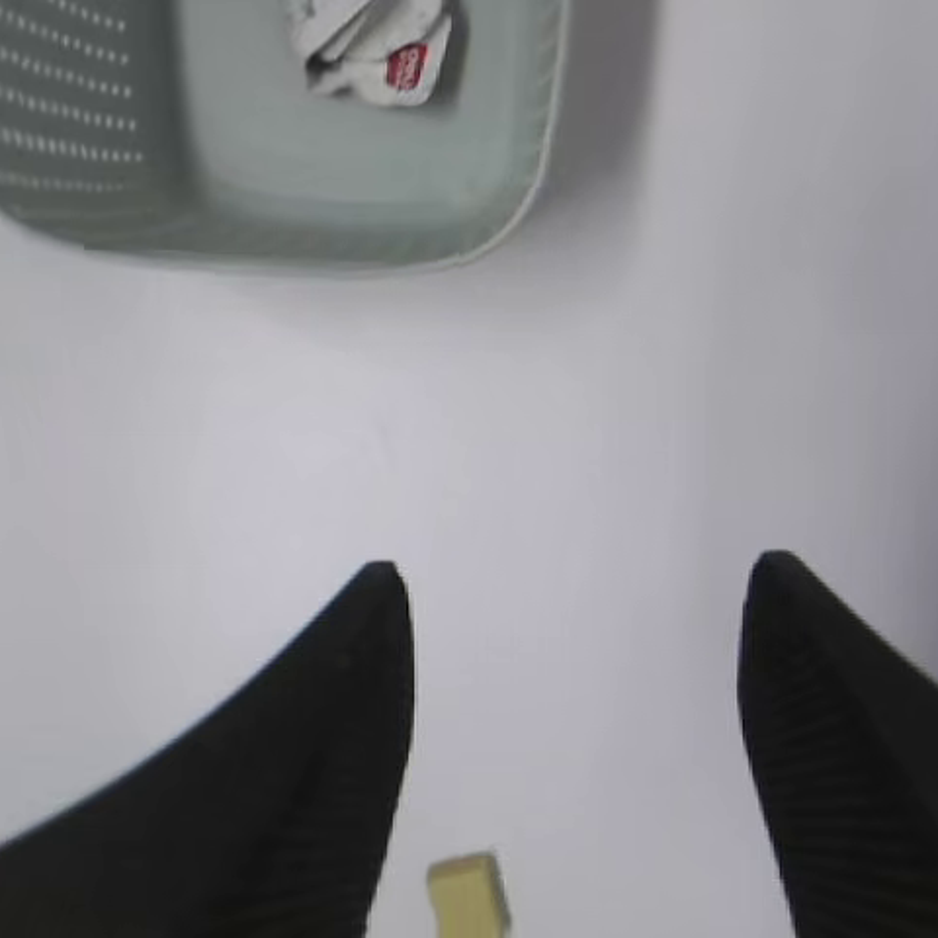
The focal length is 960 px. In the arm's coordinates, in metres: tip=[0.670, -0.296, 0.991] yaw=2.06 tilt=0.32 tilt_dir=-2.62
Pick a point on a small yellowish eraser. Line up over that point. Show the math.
Small yellowish eraser: at (464, 888)
Spot straight below the gripper: (574, 443)
Error right in the image ~ -0.039 m
Error up in the image ~ -0.154 m
Image right, in the arm's axes = (cos(yaw), sin(yaw)) = (cos(2.06), sin(2.06)) = (-0.470, 0.883)
Image up, in the arm's axes = (-sin(yaw), cos(yaw)) = (-0.883, -0.470)
Move = error right * image right + error up * image up = -0.039 * (-0.470, 0.883) + (-0.154) * (-0.883, -0.470) = (0.154, 0.038) m
Target = tip + move = (0.670, -0.296) + (0.154, 0.038) = (0.824, -0.258) m
Length of the move = sqrt(0.154**2 + 0.038**2) = 0.159 m
Already lined up (within 0.02 m)? 0.159 >= 0.02, so no
